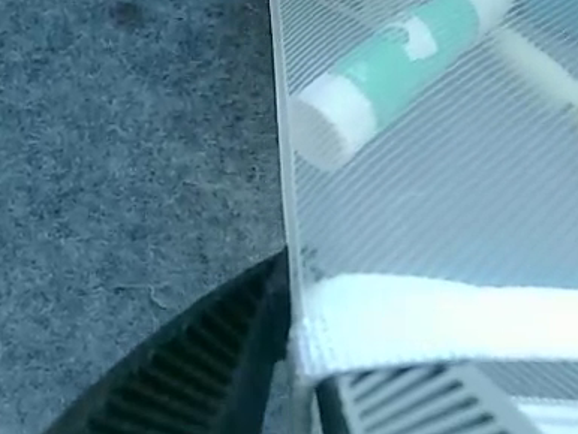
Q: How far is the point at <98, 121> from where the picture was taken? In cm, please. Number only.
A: 25.8
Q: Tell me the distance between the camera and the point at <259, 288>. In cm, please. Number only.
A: 12.5
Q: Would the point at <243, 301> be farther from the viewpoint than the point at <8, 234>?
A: no
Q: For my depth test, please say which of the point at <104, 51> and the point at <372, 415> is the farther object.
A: point at <104, 51>
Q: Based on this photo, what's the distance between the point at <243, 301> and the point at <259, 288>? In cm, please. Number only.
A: 0.5
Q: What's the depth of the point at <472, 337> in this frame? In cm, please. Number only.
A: 9.9
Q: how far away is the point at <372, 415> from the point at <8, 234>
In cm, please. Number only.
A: 20.7
